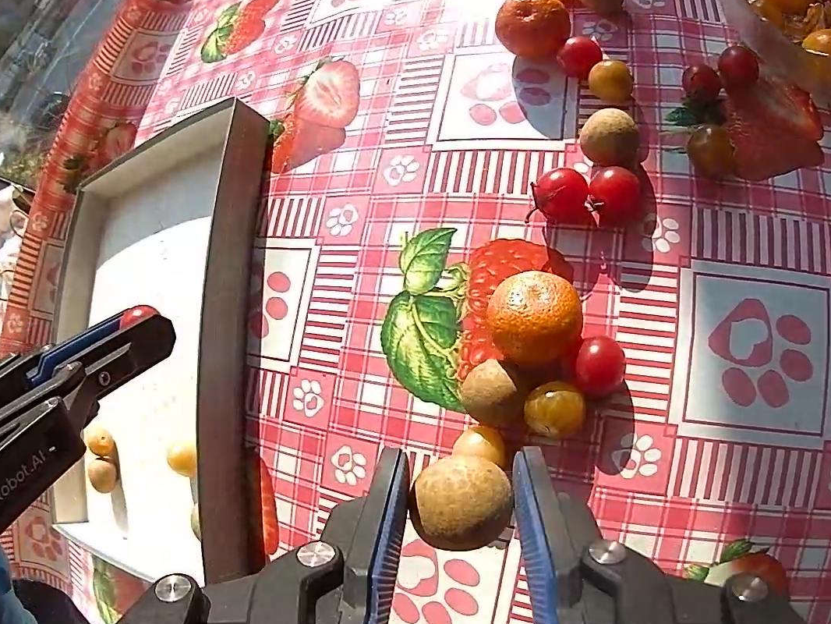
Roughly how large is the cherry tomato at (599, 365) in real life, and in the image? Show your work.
Physical size ≈ 2.2 cm
Edge pixels: (599, 336), (599, 396)
Size in pixels = 396 - 336 = 60 px
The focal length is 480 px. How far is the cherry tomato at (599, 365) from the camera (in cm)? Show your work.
Distance from the camera = focal length * physical size / size in pixels = 480 * 2.2 / 60 = 17.6 cm
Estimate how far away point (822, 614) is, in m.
0.14
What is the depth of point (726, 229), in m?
0.18
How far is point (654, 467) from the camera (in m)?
0.17
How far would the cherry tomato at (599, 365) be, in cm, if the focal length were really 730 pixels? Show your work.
Distance from the camera = focal length * physical size / size in pixels = 730 * 2.2 / 60 = 26.8 cm
